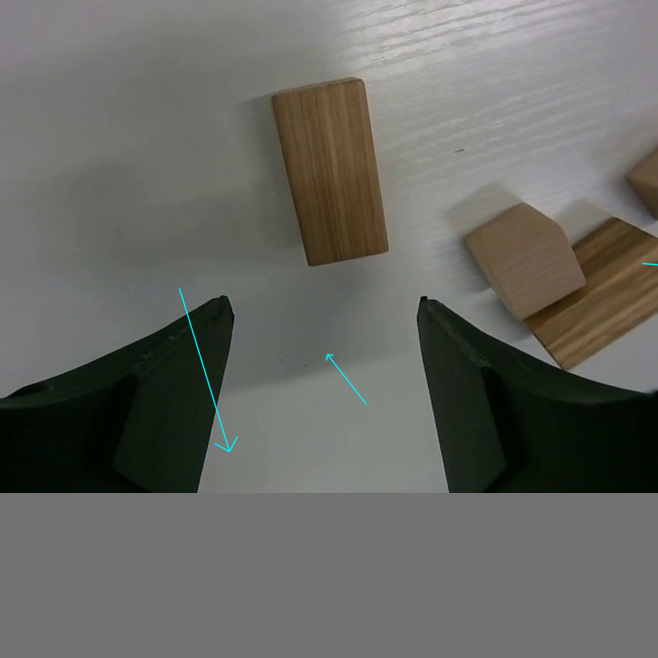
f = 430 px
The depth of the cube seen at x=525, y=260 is 171 millimeters.
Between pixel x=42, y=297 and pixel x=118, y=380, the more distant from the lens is pixel x=42, y=297.
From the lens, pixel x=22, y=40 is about 153 millimeters away.
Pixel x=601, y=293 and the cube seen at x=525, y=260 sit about 37 millimeters from each other.
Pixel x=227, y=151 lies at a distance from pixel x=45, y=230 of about 82 millimeters.
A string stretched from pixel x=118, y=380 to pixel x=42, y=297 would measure 141 millimeters.
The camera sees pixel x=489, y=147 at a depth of 173 millimeters.
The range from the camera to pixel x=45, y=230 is 179 millimeters.
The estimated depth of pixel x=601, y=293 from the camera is 175 millimeters.
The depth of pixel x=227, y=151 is 170 millimeters.
